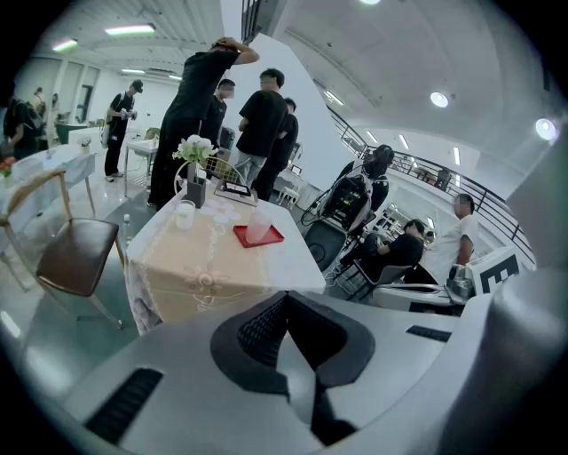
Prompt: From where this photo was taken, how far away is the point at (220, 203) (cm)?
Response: Around 58.1 cm

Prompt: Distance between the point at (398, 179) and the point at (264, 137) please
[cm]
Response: Around 514.4 cm

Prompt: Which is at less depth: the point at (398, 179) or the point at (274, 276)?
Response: The point at (274, 276)

